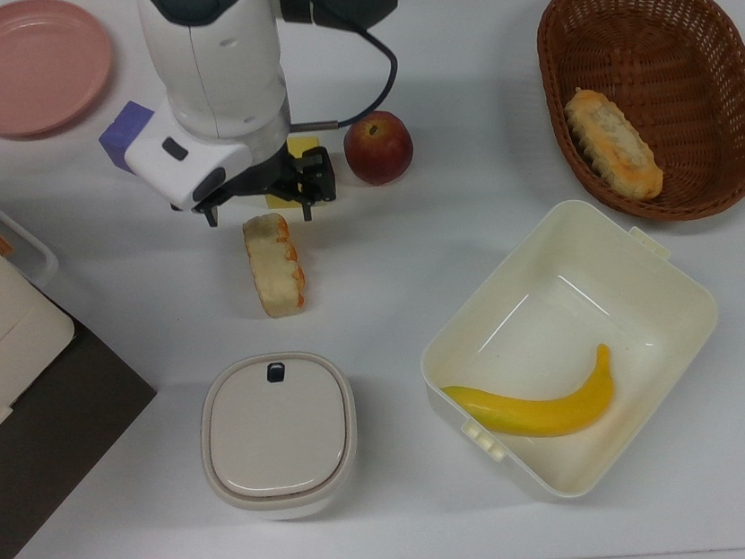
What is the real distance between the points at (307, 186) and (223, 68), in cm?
25.6
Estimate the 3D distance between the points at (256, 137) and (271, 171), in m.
0.07
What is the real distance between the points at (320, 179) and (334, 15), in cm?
18.0
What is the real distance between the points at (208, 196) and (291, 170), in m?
0.09
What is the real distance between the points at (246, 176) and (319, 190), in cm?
10.0
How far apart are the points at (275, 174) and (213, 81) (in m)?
0.16
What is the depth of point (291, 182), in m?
0.74
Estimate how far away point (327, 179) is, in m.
0.72
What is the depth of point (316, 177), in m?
0.72
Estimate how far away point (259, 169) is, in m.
0.65
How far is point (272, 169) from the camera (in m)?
0.67
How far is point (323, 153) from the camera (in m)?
0.72
